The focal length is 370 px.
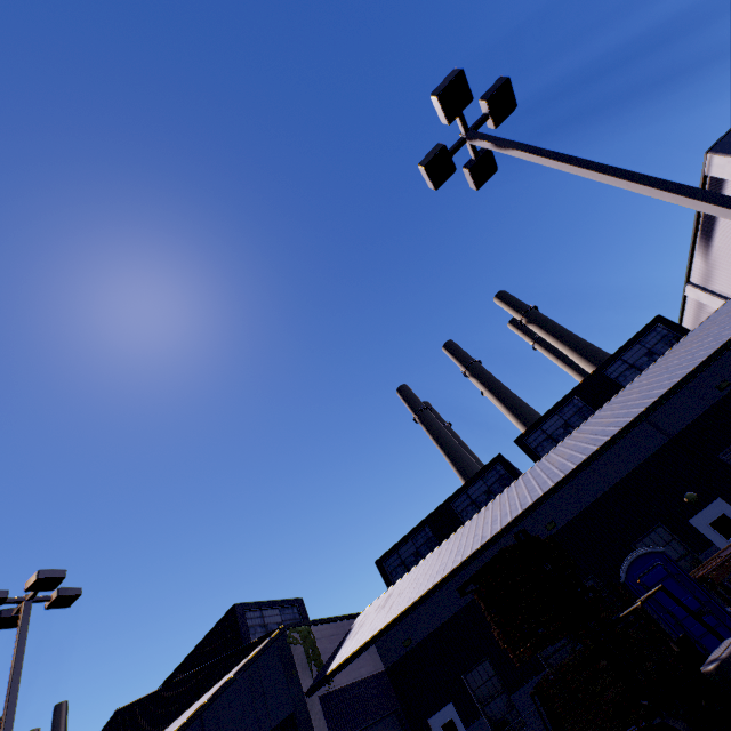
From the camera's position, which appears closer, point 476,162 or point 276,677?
point 476,162

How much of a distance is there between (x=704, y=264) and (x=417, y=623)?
72.3ft

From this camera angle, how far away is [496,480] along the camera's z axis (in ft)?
72.8

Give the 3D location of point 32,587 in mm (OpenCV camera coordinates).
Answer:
(-9109, 6078, 10000)

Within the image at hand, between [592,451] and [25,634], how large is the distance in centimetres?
1739

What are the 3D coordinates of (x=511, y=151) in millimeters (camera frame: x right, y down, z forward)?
(2794, -4108, 7012)

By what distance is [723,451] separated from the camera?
14.8 m

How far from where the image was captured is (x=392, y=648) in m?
18.7

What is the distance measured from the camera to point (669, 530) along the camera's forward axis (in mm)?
14750

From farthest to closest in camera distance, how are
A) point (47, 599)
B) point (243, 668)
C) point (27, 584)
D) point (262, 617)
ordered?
point (262, 617)
point (243, 668)
point (47, 599)
point (27, 584)

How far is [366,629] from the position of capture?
50.6 ft

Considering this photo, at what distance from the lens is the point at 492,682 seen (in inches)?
631

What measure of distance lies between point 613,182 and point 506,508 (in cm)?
1274

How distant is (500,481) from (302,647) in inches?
535

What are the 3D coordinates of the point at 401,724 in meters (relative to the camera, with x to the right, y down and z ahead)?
(1.65, 16.51, 16.80)

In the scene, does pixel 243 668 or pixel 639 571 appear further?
pixel 243 668

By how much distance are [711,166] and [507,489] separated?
15.2m

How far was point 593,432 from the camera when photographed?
48.1ft

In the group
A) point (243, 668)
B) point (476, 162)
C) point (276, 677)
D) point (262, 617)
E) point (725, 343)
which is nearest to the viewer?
point (476, 162)

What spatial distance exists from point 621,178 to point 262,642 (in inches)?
796

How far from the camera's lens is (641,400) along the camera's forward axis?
13195mm

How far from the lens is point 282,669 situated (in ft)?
49.5
